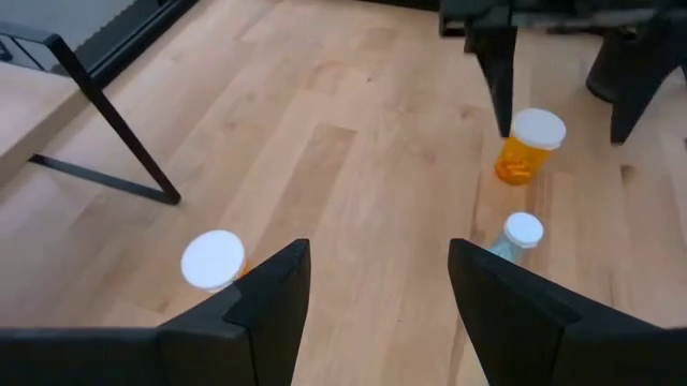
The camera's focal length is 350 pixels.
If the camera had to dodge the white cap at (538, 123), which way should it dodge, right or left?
left
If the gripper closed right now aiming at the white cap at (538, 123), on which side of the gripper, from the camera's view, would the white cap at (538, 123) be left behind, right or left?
right
